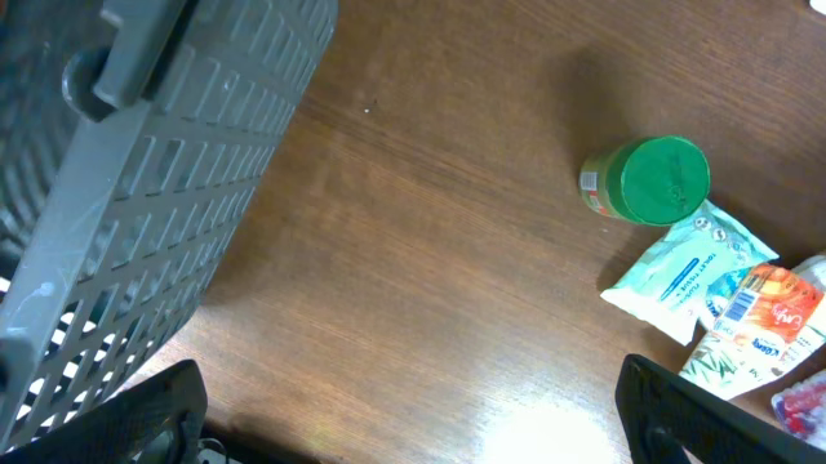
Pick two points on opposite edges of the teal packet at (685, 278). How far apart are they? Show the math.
Actual size: about 11.7 cm
Edges: (642, 320), (742, 224)
Size in pixels = sqrt((742 - 642)^2 + (320 - 224)^2) = 139 px
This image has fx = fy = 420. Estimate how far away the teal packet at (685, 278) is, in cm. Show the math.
Distance from the camera = focal length * actual size / size in pixels = 420 * 11.7 / 139 = 35.4 cm
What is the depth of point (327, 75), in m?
0.37
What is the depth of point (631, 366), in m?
0.09
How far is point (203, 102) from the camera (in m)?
0.18
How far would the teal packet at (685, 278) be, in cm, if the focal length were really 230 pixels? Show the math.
Distance from the camera = focal length * actual size / size in pixels = 230 * 11.7 / 139 = 19.4 cm
